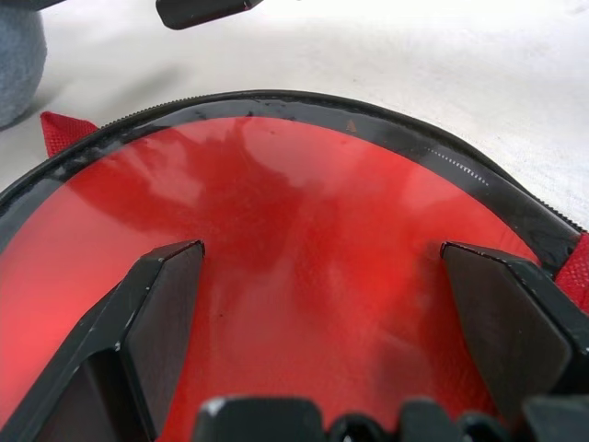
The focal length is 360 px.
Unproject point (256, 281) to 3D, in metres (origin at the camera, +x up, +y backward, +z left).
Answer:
(-0.017, -0.105, 0.011)

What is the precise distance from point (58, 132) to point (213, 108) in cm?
6.7

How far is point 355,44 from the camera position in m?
0.198

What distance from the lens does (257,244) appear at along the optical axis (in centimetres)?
11.2

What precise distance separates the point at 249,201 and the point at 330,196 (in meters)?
0.027

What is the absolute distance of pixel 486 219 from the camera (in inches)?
4.37

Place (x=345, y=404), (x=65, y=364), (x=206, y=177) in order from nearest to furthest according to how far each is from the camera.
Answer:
(x=65, y=364)
(x=345, y=404)
(x=206, y=177)

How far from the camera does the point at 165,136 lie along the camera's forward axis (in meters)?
0.140

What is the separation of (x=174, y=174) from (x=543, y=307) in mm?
114

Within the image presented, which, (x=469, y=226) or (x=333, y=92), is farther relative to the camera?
(x=333, y=92)

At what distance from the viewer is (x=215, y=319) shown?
99mm

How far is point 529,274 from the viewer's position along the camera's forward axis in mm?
72

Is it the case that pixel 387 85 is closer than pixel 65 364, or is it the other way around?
pixel 65 364

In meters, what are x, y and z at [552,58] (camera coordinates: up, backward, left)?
(0.083, -0.182, -0.130)

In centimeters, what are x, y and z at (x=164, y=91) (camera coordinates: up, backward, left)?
(6.5, -18.0, 6.6)

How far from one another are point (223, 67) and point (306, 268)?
0.132m

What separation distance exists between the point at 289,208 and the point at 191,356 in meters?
0.053

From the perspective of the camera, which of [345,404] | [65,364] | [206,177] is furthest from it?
[206,177]

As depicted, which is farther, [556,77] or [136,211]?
[556,77]

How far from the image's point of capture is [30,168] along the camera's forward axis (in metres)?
0.159

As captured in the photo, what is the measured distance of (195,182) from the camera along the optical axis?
0.127m

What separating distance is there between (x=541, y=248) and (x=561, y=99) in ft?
0.318

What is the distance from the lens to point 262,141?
0.448 feet
